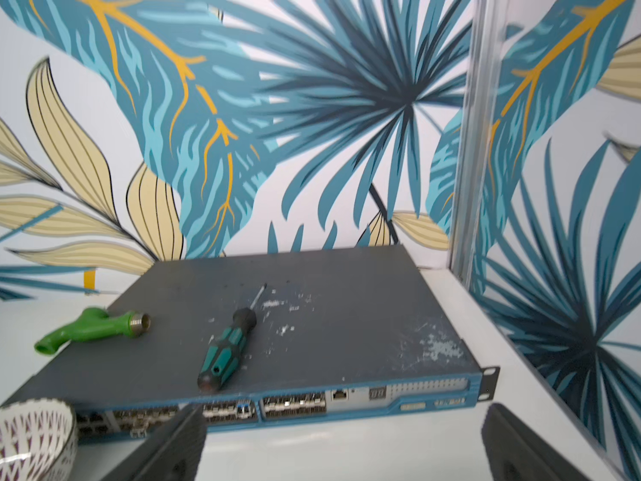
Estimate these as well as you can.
How far must the fingertips go to be at the green fitting seen at (93,326)?
A: 68 cm
B: 240 cm
C: 128 cm
D: 36 cm
Answer:
D
The green-handled screwdriver seen at (222,361) left of the gripper?
A: Yes
B: No
Answer:
A
Forward gap along the approach axis between gripper tips and the green-handled screwdriver seen at (222,361)?
A: 13 cm
B: 5 cm
C: 8 cm
Answer:
A
